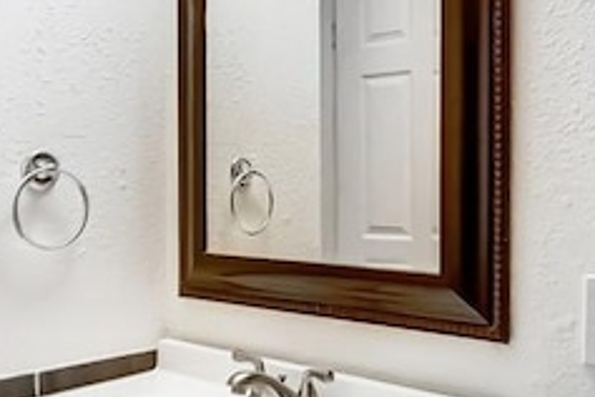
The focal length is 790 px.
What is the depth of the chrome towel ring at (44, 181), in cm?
136.6
